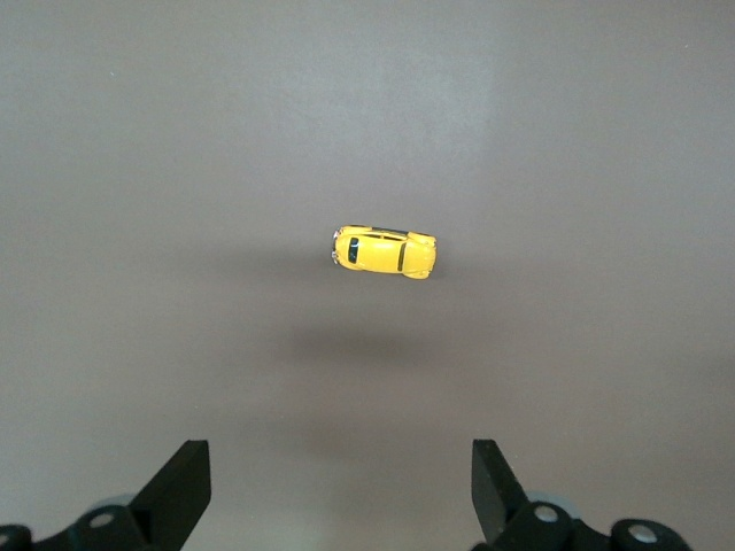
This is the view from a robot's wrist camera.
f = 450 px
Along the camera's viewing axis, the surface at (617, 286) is 19.4 in out.
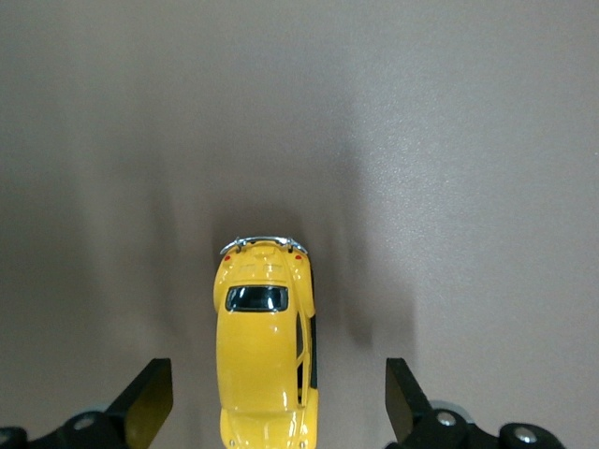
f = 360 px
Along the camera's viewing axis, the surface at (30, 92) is 7.0 in out.
